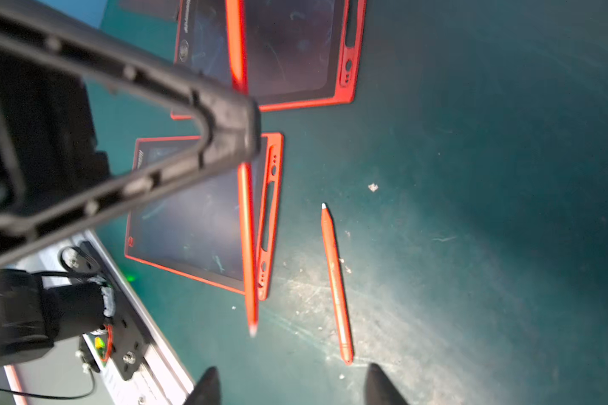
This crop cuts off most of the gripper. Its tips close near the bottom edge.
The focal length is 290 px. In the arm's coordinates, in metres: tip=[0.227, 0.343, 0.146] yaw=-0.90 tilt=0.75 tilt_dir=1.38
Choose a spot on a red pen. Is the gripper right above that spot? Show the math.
Red pen: pixel (332, 256)
Where the gripper would land: (381, 311)
Gap right in the image ~ -0.037 m
Gap up in the image ~ 0.037 m
Image right, in the arm's axes = (cos(yaw), sin(yaw)) = (cos(-0.90), sin(-0.90)) = (0.622, -0.783)
Image up, in the arm's axes = (-sin(yaw), cos(yaw)) = (0.783, 0.622)
Move = gap right * image right + gap up * image up = -0.037 * (0.622, -0.783) + 0.037 * (0.783, 0.622) = (0.006, 0.052) m
Target = tip + move = (0.227, 0.343) + (0.006, 0.052) = (0.233, 0.395) m
Length of the move = sqrt(0.006**2 + 0.052**2) = 0.052 m
Lined up (within 0.02 m)? 0.052 >= 0.02, so no
